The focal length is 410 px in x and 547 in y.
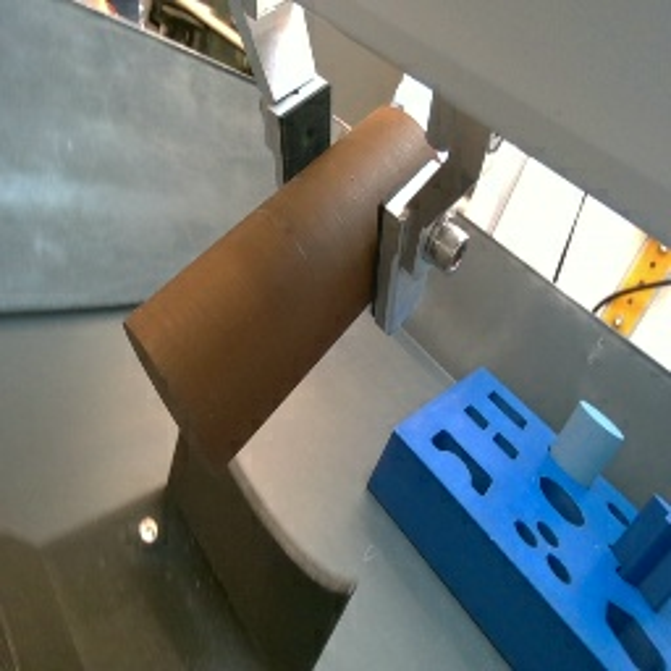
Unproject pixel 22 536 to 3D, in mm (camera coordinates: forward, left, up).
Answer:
(204, 154, -76)

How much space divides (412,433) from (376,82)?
1.132 m

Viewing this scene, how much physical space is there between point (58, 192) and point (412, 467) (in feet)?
1.065

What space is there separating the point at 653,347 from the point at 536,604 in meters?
0.392

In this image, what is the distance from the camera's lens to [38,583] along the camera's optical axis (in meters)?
0.181

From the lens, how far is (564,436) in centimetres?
40.7

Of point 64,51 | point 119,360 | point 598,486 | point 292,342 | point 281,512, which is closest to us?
point 292,342

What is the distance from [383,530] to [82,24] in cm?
41.6

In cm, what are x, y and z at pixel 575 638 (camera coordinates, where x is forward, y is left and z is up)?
(25.5, -15.6, -14.3)

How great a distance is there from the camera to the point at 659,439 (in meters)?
0.453

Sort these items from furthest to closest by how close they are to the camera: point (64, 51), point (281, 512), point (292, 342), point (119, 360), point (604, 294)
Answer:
point (604, 294), point (64, 51), point (119, 360), point (281, 512), point (292, 342)

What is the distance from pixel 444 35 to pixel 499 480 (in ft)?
1.051

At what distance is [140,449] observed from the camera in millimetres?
269

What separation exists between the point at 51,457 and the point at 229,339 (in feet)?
0.673

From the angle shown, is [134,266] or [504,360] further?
[504,360]

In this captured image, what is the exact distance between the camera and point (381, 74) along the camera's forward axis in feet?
4.121

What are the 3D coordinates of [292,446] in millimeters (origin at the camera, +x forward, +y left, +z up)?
(337, 29, -69)

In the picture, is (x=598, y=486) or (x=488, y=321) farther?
(x=488, y=321)

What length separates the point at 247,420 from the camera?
10.1cm

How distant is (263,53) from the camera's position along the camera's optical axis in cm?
12.5

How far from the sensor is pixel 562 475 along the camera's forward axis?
39.5cm

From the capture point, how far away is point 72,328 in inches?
12.34

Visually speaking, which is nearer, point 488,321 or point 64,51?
point 64,51
